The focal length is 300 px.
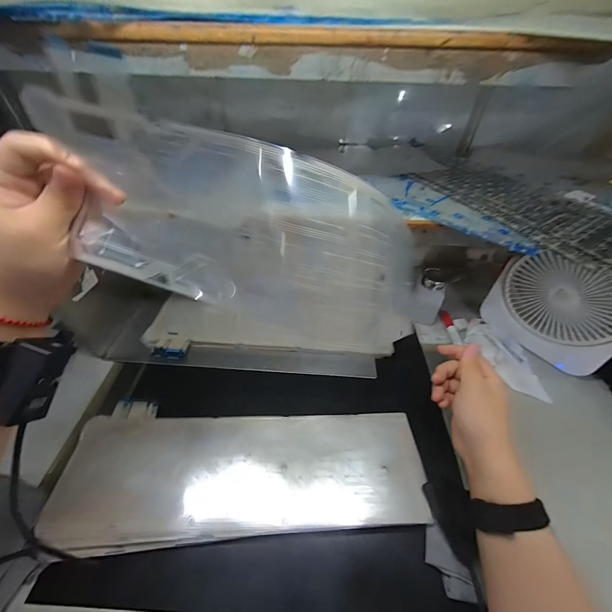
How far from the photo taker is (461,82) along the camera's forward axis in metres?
0.27

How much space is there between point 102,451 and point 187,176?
0.38 m

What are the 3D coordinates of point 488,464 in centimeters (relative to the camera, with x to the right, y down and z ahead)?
(19.1, 16.6, 31.0)

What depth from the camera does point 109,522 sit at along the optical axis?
332 millimetres

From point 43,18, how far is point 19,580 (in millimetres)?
529

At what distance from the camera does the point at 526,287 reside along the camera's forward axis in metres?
0.51

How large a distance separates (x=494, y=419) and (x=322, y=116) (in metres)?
0.57

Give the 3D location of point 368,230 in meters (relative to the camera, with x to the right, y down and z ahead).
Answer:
(0.047, -0.057, 0.222)

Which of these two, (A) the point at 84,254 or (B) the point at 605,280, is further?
(B) the point at 605,280

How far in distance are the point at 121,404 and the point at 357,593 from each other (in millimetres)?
382

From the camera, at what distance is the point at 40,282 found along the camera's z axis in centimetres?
25.3

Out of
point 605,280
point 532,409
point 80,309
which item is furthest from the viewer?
point 80,309

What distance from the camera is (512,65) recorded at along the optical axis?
10.27 inches

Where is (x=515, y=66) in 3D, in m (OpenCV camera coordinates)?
(0.185, -0.211, 0.261)

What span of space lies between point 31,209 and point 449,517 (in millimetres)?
485

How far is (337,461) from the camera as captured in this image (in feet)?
1.24

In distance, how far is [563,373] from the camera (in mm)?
518

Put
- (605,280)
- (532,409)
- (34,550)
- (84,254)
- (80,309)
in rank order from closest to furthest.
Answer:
(84,254) < (34,550) < (605,280) < (532,409) < (80,309)

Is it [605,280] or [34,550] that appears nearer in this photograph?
[34,550]

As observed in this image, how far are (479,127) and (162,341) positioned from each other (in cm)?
69.6

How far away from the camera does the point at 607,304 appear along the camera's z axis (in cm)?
43.4

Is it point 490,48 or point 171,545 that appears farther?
point 171,545

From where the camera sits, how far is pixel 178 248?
230 millimetres
